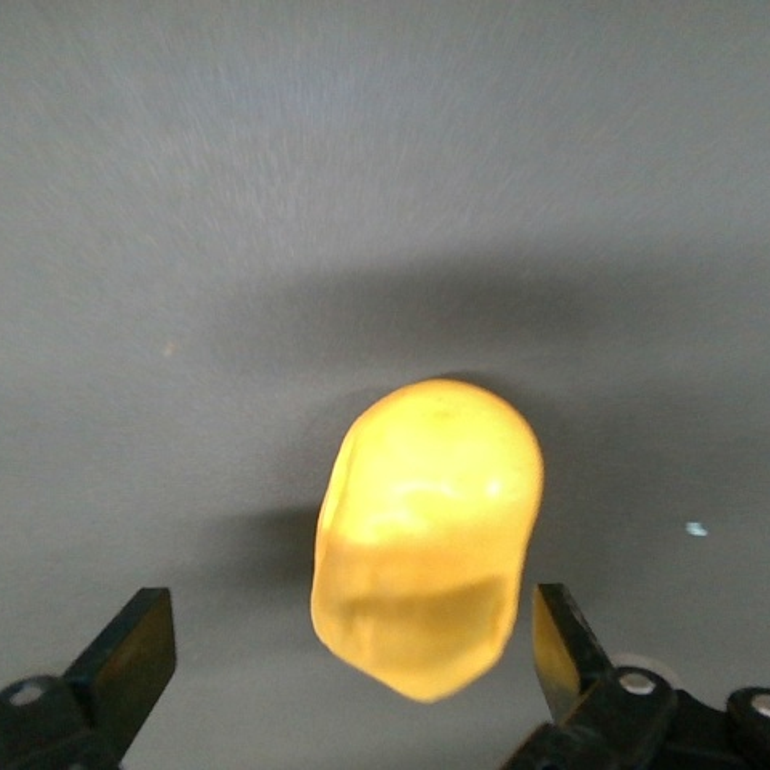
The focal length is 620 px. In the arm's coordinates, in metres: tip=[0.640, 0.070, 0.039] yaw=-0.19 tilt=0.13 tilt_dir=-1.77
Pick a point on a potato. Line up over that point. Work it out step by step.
Potato: at (427, 538)
Spot straight below the gripper: (356, 621)
Error right in the image ≈ 0.019 m
Error up in the image ≈ 0.024 m
Image right, in the arm's axes = (cos(yaw), sin(yaw)) = (cos(-0.19), sin(-0.19)) = (0.982, -0.189)
Image up, in the arm's axes = (-sin(yaw), cos(yaw)) = (0.189, 0.982)
Move = error right × image right + error up × image up = 0.019 × (0.982, -0.189) + 0.024 × (0.189, 0.982) = (0.023, 0.020) m
Goal = tip + move = (0.640, 0.070) + (0.023, 0.020) = (0.663, 0.090) m
Distance to move = √(0.023² + 0.020²) = 0.030 m
Lined up before moving (within 0.02 m)? 0.030 ≥ 0.02, so no
